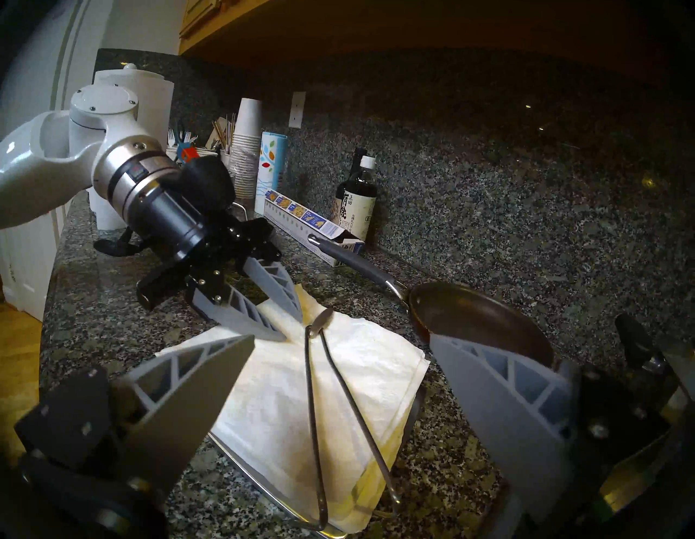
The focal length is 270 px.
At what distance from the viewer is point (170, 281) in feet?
0.629

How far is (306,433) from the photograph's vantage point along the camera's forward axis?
6.06 inches

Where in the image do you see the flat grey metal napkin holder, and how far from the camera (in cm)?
(262,485), 15.2 cm

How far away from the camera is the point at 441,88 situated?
1.578 feet

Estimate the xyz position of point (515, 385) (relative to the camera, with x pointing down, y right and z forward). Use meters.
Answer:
(0.033, 0.049, 0.068)

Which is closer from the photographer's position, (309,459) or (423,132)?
(309,459)

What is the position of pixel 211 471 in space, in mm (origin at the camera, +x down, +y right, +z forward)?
(142, -92, 159)

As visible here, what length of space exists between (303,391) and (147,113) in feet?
1.793

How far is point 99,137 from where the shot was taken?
0.673ft

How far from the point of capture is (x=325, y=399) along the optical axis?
0.183 meters

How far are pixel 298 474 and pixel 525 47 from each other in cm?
61.5

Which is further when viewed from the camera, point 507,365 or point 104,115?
point 104,115

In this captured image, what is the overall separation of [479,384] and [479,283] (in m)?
0.472

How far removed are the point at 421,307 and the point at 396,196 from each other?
0.298 meters

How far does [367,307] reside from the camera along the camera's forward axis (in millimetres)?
401

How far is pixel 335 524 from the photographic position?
0.128 meters

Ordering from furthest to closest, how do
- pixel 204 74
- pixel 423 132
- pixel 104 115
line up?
1. pixel 204 74
2. pixel 423 132
3. pixel 104 115

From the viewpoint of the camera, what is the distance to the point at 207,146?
3.314ft
